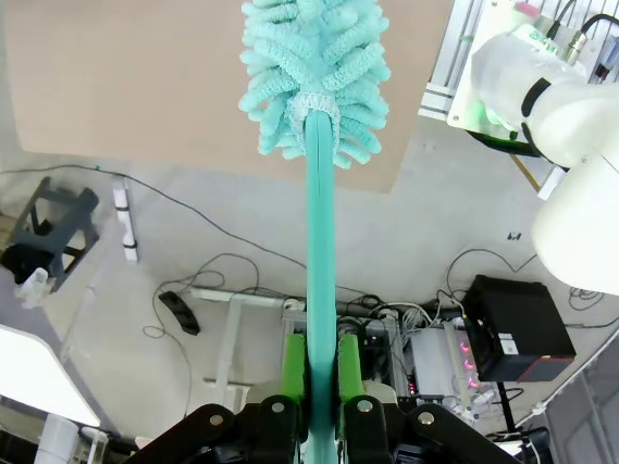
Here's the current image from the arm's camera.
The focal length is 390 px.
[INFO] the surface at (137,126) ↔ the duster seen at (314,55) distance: 0.44 m
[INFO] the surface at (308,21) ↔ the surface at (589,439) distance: 3.56 m
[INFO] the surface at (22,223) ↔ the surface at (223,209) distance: 0.93 m
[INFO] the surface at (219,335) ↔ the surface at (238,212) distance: 0.92 m
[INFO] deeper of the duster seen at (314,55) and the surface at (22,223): The surface at (22,223)
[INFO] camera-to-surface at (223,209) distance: 1.66 m
